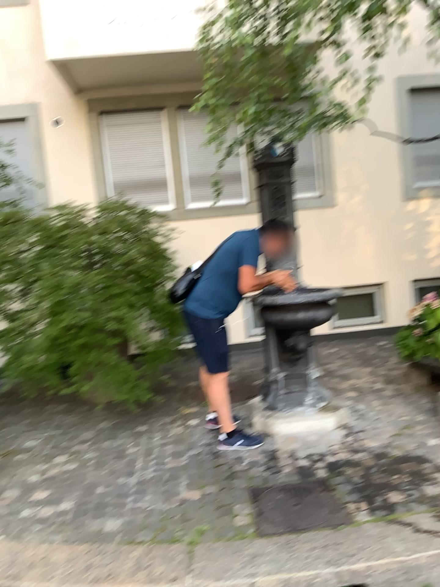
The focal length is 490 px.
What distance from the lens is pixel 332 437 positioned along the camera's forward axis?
338cm

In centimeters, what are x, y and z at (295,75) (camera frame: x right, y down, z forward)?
(45, -130, 294)

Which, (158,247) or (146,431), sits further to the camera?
(158,247)

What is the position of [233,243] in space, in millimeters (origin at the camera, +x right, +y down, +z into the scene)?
(83, -314, 3154)

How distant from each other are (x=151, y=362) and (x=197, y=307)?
4.00 ft

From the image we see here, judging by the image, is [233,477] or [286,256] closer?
[233,477]

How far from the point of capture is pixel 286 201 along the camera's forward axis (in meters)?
3.64

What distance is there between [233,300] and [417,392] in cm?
190

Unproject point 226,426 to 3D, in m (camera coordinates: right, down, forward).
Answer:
(0.04, 0.93, 3.39)

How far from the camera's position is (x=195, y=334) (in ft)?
10.9

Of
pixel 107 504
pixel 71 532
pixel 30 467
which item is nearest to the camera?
pixel 71 532

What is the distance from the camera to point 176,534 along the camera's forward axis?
8.02 ft

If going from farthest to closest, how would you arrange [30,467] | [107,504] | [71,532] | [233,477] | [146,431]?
[146,431]
[30,467]
[233,477]
[107,504]
[71,532]

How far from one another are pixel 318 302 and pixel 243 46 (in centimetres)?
165

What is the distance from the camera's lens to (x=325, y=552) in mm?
2234

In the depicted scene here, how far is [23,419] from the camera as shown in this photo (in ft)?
14.3

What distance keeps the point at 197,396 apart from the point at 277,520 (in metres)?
2.09

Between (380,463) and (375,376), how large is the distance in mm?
1634

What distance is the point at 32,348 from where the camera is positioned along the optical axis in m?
4.01

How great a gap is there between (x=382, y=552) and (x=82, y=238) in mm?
3026

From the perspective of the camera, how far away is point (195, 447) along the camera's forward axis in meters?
3.44

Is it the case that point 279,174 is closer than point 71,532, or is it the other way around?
point 71,532

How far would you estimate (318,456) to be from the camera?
3143mm
